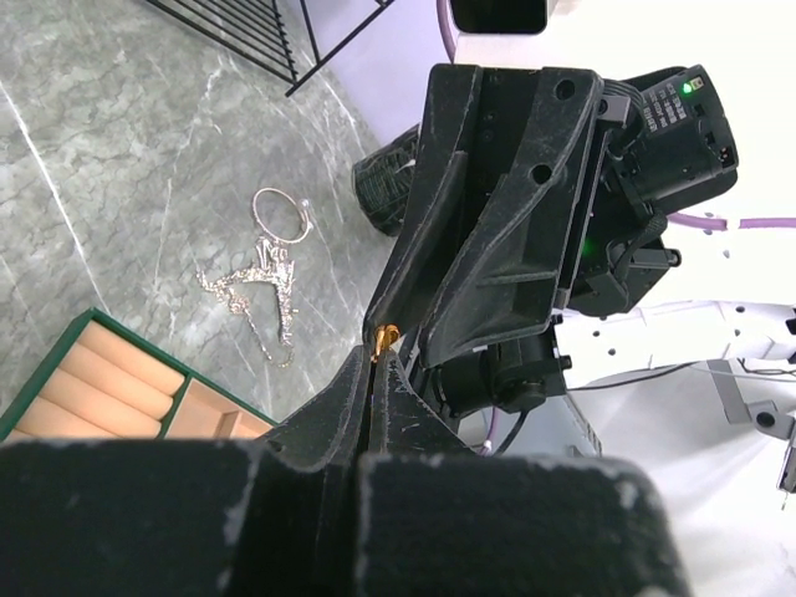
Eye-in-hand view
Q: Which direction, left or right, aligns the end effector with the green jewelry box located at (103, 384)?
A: left
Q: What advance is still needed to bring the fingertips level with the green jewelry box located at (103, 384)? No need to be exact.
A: about 5 centimetres
